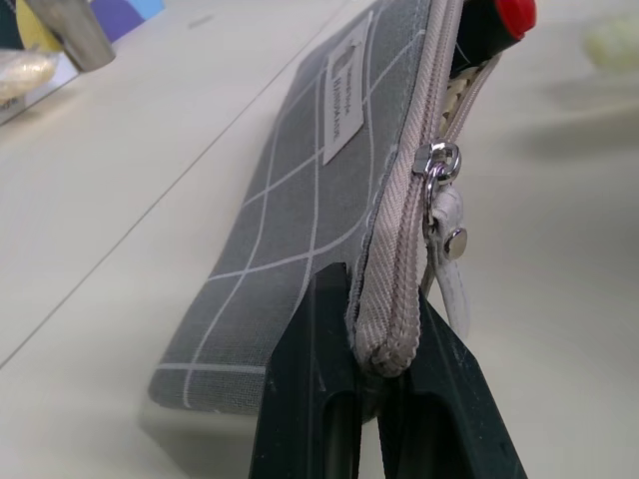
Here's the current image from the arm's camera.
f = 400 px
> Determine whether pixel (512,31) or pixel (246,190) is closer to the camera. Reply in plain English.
Between pixel (512,31) and pixel (246,190), the one that comes first in depth is pixel (512,31).
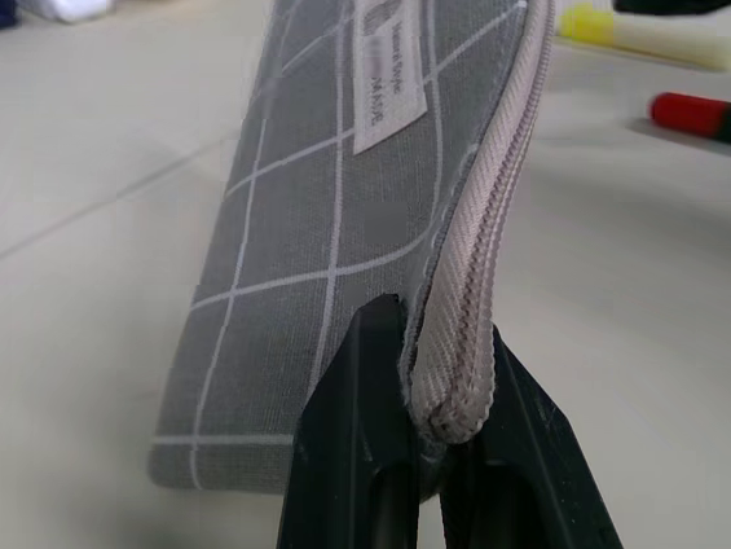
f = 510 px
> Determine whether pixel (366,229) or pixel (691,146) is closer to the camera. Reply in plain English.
Between pixel (366,229) and pixel (691,146), the one that comes first in depth is pixel (366,229).
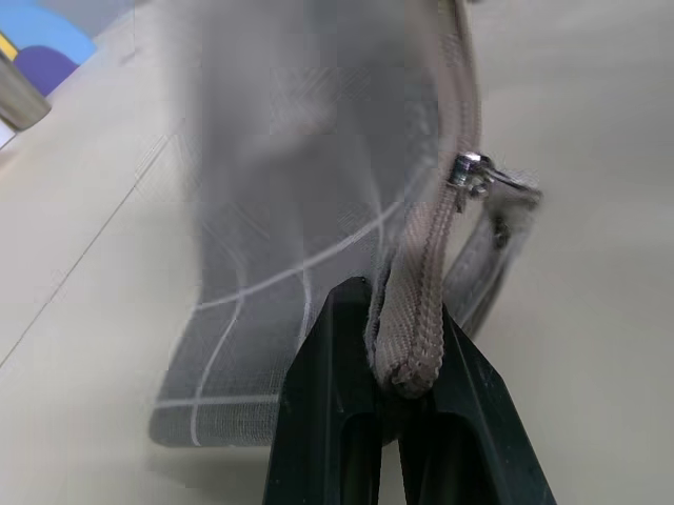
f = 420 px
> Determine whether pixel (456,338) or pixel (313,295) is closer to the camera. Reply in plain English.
Between pixel (456,338) and pixel (313,295), the one that comes first in depth is pixel (456,338).
